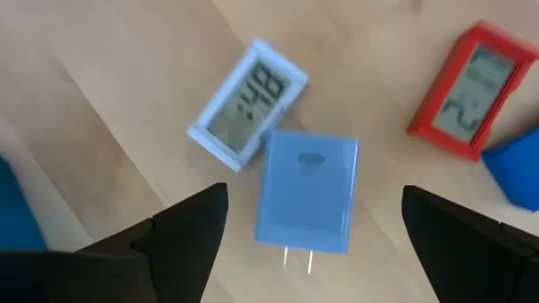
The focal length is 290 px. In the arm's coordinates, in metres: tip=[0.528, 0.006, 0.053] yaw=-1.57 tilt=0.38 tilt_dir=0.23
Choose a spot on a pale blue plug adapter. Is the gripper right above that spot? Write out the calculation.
Pale blue plug adapter: at (305, 190)
Going straight down, the gripper lands at: (313, 187)
Error right in the image ≈ -0.004 m
Error up in the image ≈ -0.002 m
Image right, in the arm's axes = (cos(yaw), sin(yaw)) = (cos(-1.57), sin(-1.57)) = (0.001, -1.000)
Image up, in the arm's axes = (-sin(yaw), cos(yaw)) = (1.000, 0.001)
Move = error right × image right + error up × image up = -0.004 × (0.001, -1.000) + (-0.002) × (1.000, 0.001) = (-0.002, 0.004) m
Target = tip + move = (0.528, 0.006) + (-0.002, 0.004) = (0.526, 0.010) m
Length of the move = √((-0.002)² + 0.004²) = 0.004 m
Lined up (within 0.02 m)? 0.004 < 0.02, so yes
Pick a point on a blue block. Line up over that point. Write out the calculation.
Blue block: at (530, 161)
Going straight down, the gripper lands at: (313, 187)
Error right in the image ≈ 0.107 m
Error up in the image ≈ 0.012 m
Image right, in the arm's axes = (cos(yaw), sin(yaw)) = (cos(-1.57), sin(-1.57)) = (0.001, -1.000)
Image up, in the arm's axes = (-sin(yaw), cos(yaw)) = (1.000, 0.001)
Move = error right × image right + error up × image up = 0.107 × (0.001, -1.000) + 0.012 × (1.000, 0.001) = (0.012, -0.107) m
Target = tip + move = (0.528, 0.006) + (0.012, -0.107) = (0.540, -0.101) m
Length of the move = √(0.012² + (-0.107)²) = 0.108 m
Already lined up (within 0.02 m)? 0.108 ≥ 0.02, so no
